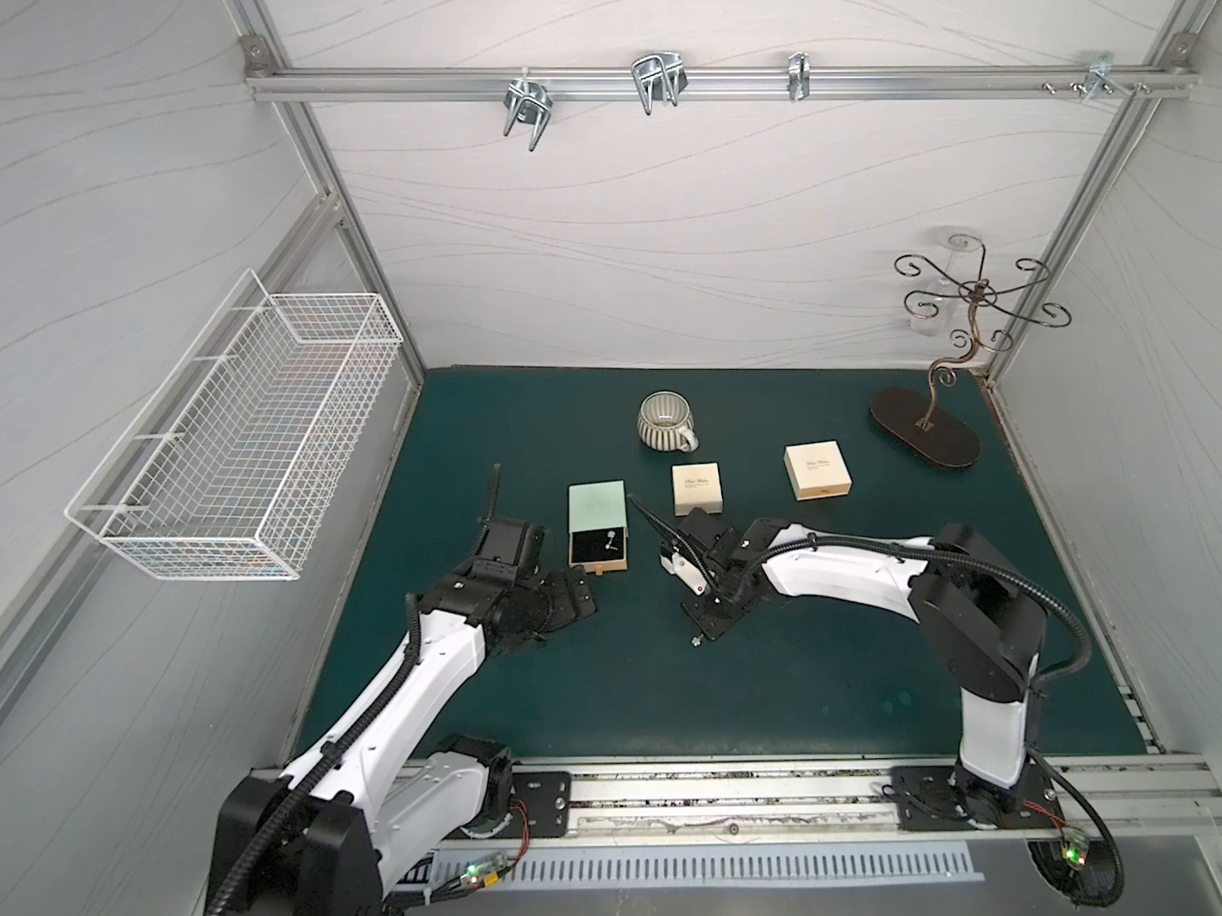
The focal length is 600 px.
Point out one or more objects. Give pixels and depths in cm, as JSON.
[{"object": "grey ribbed ceramic cup", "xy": [661, 411], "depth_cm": 105.8}, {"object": "black metal jewelry stand", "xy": [909, 417], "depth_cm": 113.6}]
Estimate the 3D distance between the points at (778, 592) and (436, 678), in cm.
34.8
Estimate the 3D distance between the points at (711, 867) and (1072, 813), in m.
0.450
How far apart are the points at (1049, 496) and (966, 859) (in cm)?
64.9
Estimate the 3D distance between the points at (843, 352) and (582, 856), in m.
0.927
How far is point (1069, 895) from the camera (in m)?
0.692
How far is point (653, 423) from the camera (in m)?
1.070
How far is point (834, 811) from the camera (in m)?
0.744
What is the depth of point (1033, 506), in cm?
105.4
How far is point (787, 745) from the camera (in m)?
0.798
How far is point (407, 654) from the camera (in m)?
0.508
